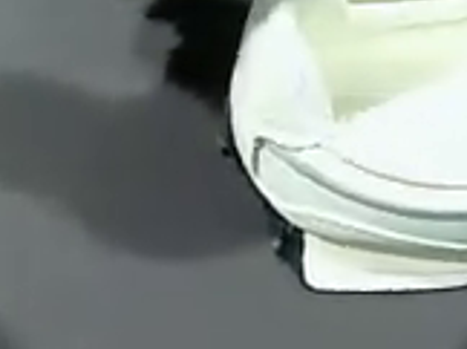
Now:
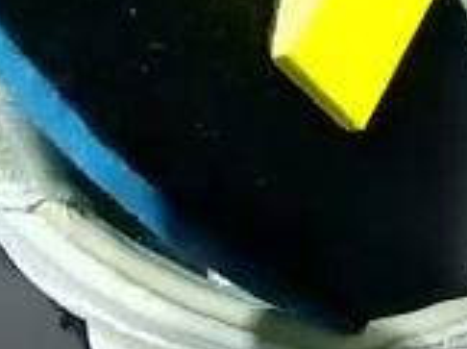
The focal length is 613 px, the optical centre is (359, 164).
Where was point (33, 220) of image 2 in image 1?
[321, 152]
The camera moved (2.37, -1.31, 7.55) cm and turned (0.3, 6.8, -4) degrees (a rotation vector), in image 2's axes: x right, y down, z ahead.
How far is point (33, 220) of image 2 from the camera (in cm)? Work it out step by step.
Same point in image 1: (321, 152)
Lens distortion: too large to triangulate
Depth by eye: about 9.0 cm
